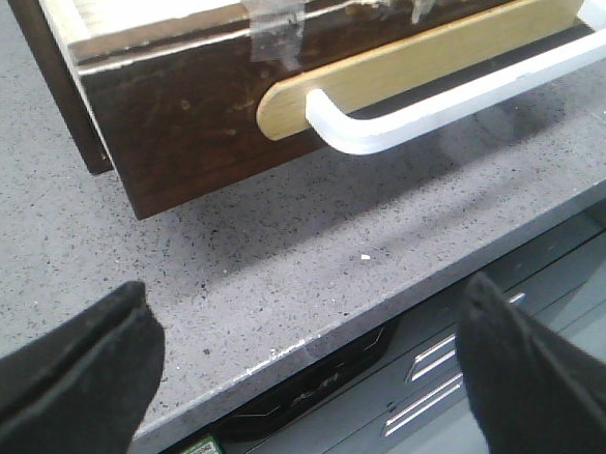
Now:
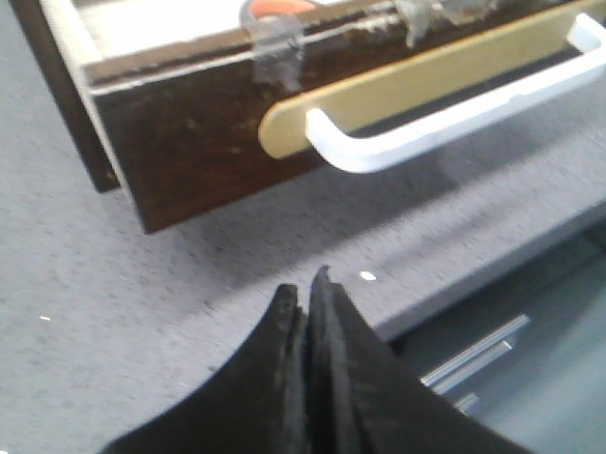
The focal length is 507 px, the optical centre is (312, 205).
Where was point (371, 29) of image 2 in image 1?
[375, 5]
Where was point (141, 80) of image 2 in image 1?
[132, 59]
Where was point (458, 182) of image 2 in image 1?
[459, 163]
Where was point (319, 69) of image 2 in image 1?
[320, 48]
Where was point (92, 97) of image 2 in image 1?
[80, 78]
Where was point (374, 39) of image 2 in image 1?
[378, 16]
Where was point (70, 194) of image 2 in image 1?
[63, 175]
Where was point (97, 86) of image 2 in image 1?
[86, 66]
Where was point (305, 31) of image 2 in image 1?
[305, 7]
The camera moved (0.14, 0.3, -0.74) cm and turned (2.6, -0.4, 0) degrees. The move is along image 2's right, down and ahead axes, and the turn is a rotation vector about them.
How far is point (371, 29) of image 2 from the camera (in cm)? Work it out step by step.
In image 1: (375, 5)
Lens distortion: small
Corrected for the turn = (375, 5) rotated by (-2.6, 0.4, 0) degrees = (378, 31)
Disparity in x = 378 - 371 = 7 px, too small to triangulate
Depth: about 18.6 cm
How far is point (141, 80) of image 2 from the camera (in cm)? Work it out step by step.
In image 1: (132, 59)
Lens distortion: small
Corrected for the turn = (132, 59) rotated by (-2.6, 0.4, 0) degrees = (138, 84)
Disparity in y = 84 - 80 = 4 px, too small to triangulate
Depth: about 16.1 cm
